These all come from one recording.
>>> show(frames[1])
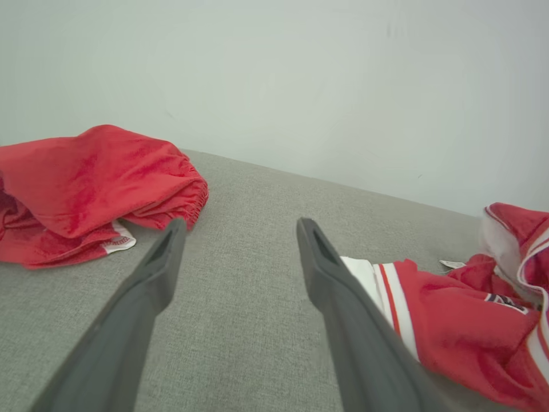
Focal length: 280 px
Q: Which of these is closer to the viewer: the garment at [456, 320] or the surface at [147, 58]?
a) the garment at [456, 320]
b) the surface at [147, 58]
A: a) the garment at [456, 320]
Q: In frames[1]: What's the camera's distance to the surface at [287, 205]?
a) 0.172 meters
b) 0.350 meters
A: b) 0.350 meters
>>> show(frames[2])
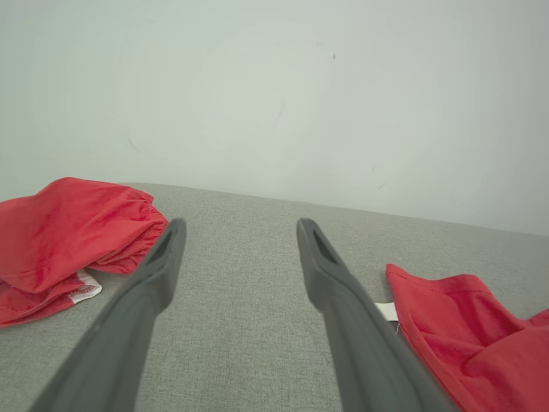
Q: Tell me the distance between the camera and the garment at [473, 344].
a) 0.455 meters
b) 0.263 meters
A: b) 0.263 meters
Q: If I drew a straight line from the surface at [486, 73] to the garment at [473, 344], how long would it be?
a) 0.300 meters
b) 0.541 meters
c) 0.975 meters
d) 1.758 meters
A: b) 0.541 meters
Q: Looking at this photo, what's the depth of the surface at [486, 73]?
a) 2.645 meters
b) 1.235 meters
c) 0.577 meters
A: c) 0.577 meters
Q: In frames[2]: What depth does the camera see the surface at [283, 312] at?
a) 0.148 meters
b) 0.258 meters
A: b) 0.258 meters
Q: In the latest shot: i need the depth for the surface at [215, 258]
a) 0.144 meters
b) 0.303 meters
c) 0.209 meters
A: b) 0.303 meters
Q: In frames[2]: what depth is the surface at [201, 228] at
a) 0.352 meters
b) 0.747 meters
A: a) 0.352 meters
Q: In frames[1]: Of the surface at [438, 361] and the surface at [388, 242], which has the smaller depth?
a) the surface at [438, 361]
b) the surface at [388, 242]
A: a) the surface at [438, 361]
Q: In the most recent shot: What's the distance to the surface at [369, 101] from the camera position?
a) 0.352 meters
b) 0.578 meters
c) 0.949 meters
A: b) 0.578 meters
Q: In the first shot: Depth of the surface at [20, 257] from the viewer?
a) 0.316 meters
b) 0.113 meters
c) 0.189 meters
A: c) 0.189 meters
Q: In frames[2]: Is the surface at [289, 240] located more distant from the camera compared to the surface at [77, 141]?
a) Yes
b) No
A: b) No
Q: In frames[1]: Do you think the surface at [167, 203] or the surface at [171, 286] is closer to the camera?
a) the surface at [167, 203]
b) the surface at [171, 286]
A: b) the surface at [171, 286]
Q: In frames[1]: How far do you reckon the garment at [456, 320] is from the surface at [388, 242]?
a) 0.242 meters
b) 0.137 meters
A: b) 0.137 meters
